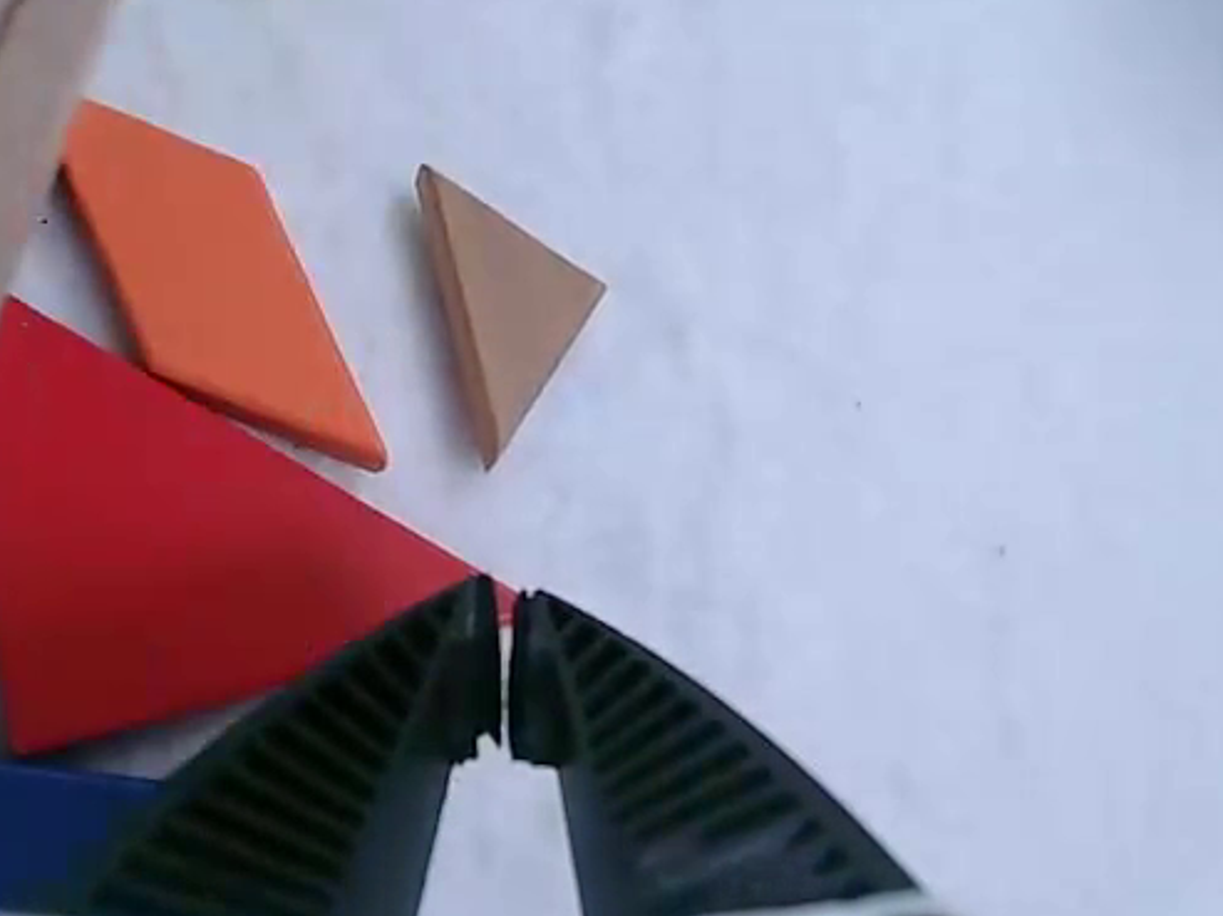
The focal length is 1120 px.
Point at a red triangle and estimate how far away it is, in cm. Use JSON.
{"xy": [172, 542], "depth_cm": 14.0}
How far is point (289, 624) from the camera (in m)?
0.142
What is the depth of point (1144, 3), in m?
0.217
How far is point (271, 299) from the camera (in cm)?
15.6
